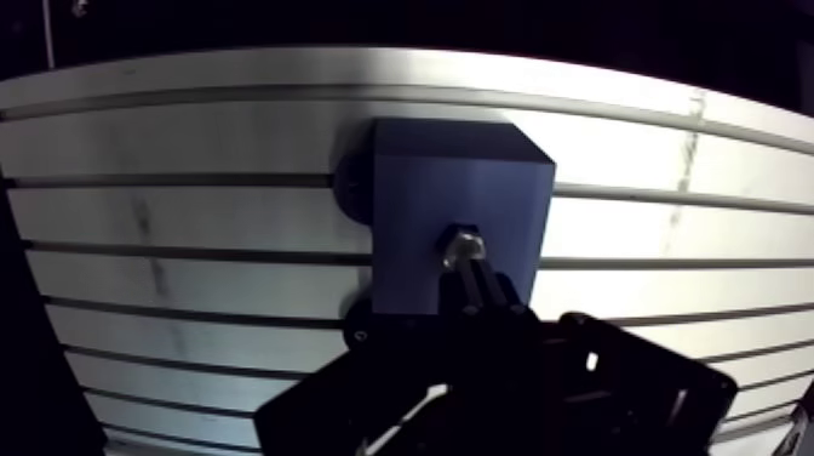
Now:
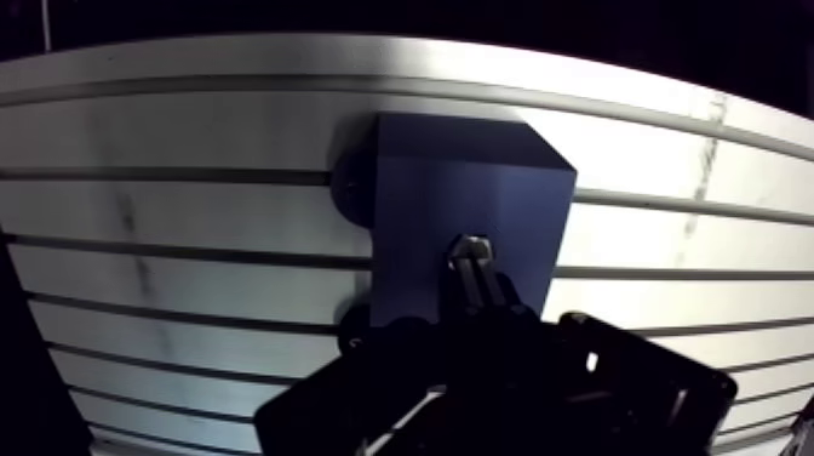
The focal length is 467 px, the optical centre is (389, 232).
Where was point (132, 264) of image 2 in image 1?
[148, 266]
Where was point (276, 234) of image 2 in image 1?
[283, 234]
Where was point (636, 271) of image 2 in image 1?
[625, 261]
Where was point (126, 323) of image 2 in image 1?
[141, 323]
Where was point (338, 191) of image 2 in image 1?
[340, 191]
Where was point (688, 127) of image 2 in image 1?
[668, 123]
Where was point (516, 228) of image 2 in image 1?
[503, 220]
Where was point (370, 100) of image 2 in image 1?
[367, 106]
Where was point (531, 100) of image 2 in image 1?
[516, 102]
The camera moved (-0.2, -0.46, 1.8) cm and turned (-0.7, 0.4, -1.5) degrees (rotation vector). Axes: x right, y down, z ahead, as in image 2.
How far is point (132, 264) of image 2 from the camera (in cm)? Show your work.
Same point in image 1: (148, 266)
Lens distortion: too large to triangulate
Depth ≈ 26.2 cm
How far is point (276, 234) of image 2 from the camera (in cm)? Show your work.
Same point in image 1: (283, 234)
Lens distortion: small
With the camera's turn undone = (283, 234) rotated by (0.7, -0.4, 1.5) degrees = (280, 225)
Shift in y = 225 - 234 = -9 px, too small to triangulate
Depth ≈ 25.2 cm
